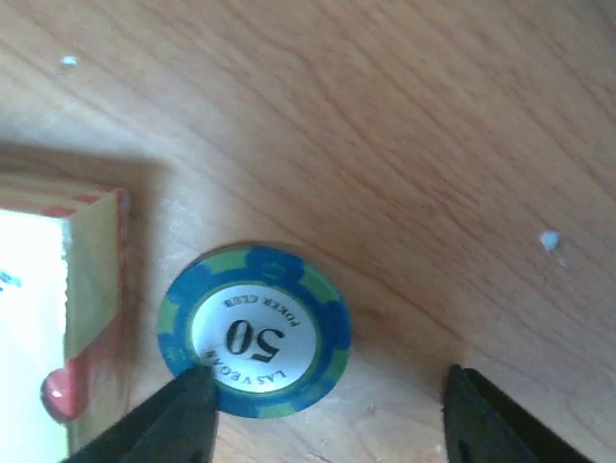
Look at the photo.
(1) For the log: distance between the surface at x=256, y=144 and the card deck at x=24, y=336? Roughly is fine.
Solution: 5 cm
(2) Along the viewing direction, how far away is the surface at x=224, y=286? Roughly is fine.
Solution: 9 cm
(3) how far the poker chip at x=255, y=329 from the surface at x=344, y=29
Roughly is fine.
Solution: 6 cm
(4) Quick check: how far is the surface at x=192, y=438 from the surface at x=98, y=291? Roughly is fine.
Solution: 3 cm
